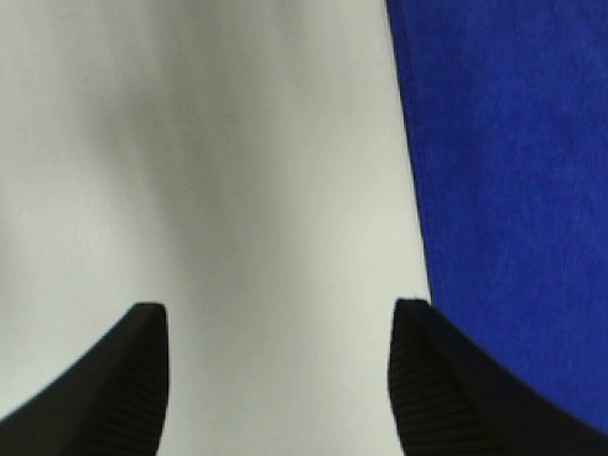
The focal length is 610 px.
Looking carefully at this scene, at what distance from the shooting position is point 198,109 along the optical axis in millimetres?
213

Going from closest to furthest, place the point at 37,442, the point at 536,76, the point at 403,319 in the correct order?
1. the point at 37,442
2. the point at 403,319
3. the point at 536,76

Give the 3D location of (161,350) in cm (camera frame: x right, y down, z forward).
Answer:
(-2.6, 2.2, 11.2)

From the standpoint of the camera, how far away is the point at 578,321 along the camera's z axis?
278 mm

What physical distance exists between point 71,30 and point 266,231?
99mm

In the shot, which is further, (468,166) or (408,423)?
(468,166)

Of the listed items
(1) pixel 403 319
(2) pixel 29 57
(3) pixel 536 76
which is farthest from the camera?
(3) pixel 536 76

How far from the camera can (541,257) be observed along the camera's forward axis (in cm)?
26.3

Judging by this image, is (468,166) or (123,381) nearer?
(123,381)

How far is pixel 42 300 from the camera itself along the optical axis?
0.733ft

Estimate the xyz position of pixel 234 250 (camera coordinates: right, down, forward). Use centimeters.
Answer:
(-2.6, 0.9, 23.3)

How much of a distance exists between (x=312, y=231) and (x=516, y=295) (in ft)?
0.312

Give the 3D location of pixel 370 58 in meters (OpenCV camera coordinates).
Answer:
(0.024, -0.062, 0.220)

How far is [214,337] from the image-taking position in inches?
9.58

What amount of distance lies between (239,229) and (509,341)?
0.130 metres

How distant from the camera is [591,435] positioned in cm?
7.7

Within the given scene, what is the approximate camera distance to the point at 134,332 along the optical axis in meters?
0.102

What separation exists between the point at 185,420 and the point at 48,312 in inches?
2.78

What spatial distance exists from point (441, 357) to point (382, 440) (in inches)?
7.69

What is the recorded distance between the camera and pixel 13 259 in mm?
216

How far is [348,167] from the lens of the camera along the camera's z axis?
0.232 metres

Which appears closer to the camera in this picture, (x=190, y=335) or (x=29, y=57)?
(x=29, y=57)

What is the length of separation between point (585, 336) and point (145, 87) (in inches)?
8.49
